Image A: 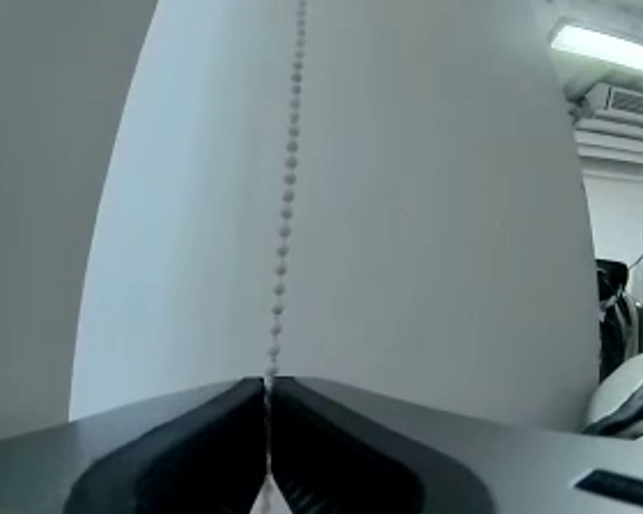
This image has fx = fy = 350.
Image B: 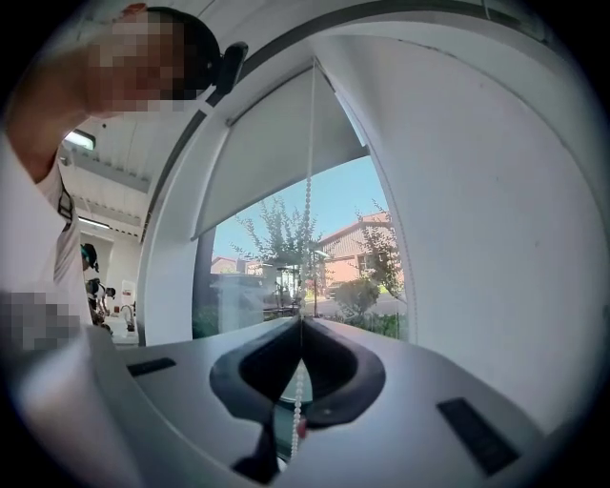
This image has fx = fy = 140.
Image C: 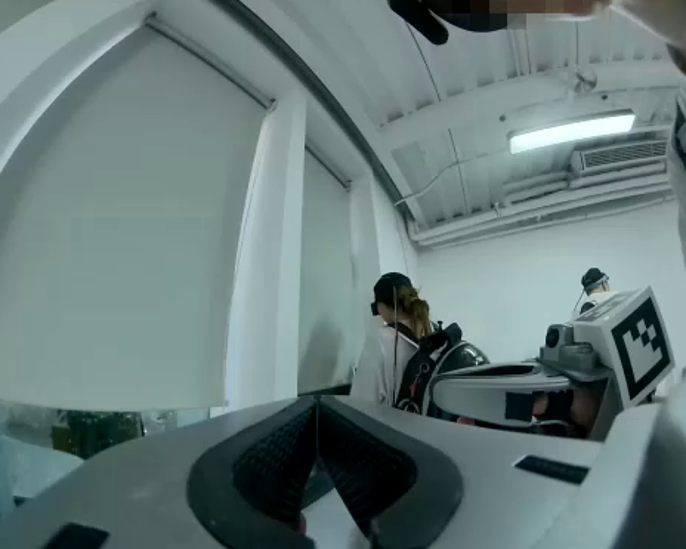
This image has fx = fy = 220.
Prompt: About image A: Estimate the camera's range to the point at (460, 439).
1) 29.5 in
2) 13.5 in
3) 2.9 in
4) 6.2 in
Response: 3

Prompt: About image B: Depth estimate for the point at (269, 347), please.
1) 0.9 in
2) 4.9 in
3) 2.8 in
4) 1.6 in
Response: 3

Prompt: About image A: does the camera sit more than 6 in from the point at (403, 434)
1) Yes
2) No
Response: 2

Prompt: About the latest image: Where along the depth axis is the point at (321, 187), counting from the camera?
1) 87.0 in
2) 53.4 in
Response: 2

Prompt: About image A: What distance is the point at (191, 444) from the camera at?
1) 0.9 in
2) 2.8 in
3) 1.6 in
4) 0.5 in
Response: 2

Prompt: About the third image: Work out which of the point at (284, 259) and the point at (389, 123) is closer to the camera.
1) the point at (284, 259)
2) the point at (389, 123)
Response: 1

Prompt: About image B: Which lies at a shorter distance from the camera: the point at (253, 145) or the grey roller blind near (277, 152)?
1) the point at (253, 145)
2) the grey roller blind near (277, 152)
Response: 2

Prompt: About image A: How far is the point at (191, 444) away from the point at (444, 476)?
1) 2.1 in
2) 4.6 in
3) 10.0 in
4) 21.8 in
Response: 1

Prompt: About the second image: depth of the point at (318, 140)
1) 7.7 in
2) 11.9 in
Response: 2

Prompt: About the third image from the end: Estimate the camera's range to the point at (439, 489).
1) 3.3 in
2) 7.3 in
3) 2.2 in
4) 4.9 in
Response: 3

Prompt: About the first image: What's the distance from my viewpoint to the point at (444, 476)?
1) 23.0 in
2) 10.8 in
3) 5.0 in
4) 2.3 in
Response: 4

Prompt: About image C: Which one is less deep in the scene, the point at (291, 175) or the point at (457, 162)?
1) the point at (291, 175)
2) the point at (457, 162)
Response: 1

